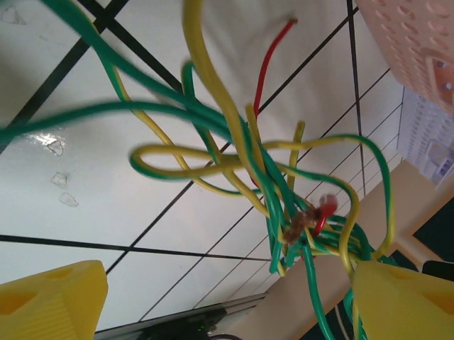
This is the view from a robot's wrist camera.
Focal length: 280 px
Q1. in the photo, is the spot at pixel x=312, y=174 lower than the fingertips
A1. No.

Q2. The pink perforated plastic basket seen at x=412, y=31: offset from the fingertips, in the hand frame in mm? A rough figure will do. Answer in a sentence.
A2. 86 mm right, 73 mm up and 78 mm forward to get there.

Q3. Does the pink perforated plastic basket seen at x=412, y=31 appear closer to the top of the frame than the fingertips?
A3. Yes.

